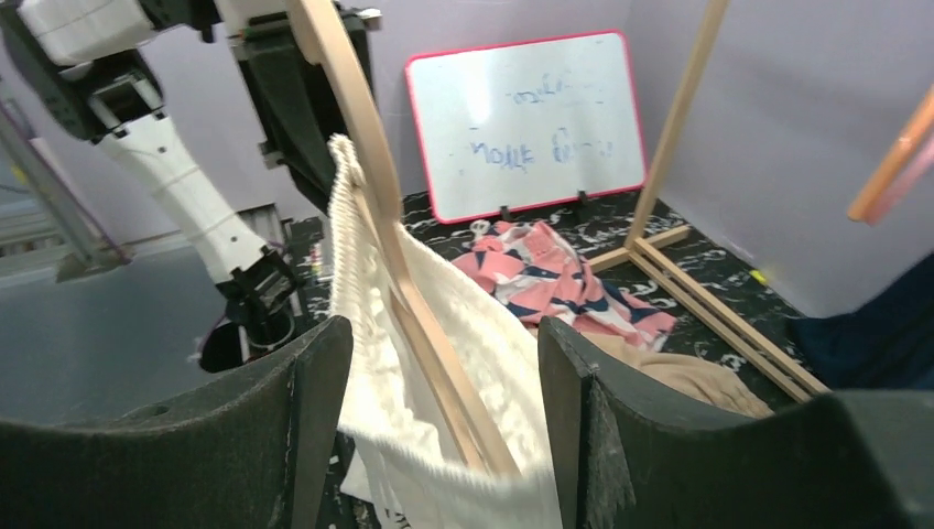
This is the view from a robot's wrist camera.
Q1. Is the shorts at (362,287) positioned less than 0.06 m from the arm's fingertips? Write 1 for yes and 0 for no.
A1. 0

